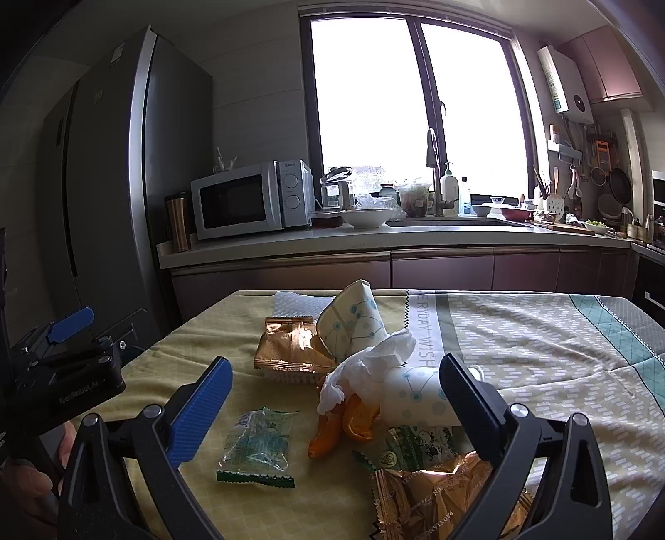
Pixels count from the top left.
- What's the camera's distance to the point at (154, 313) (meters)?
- 0.693 meters.
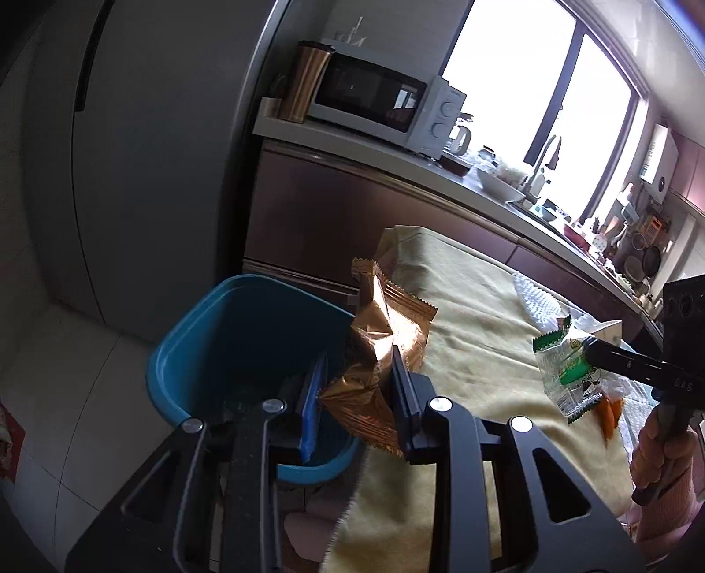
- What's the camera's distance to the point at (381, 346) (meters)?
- 0.108 meters.
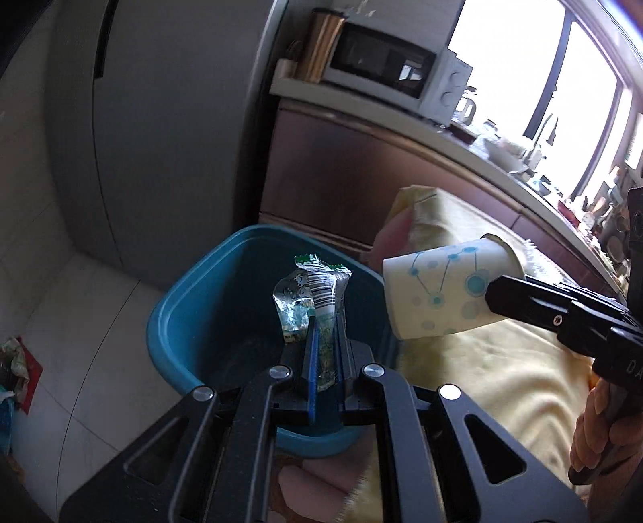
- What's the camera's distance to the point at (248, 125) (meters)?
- 0.444 meters.
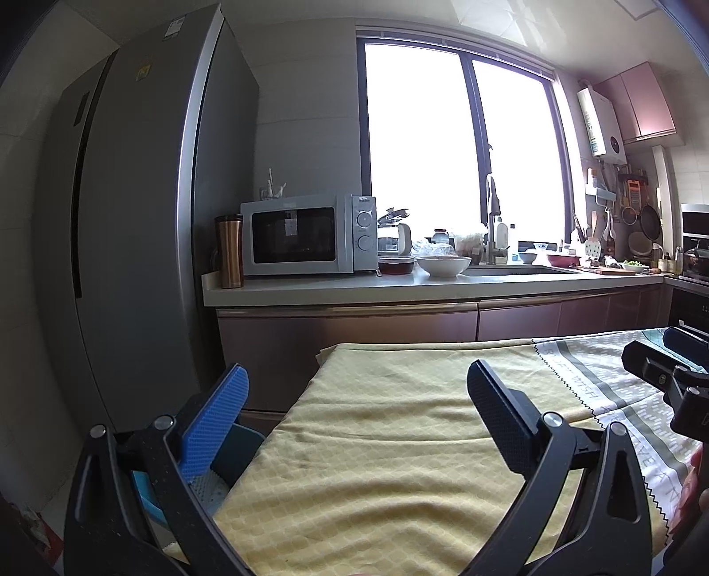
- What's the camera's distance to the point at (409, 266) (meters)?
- 0.914 meters.
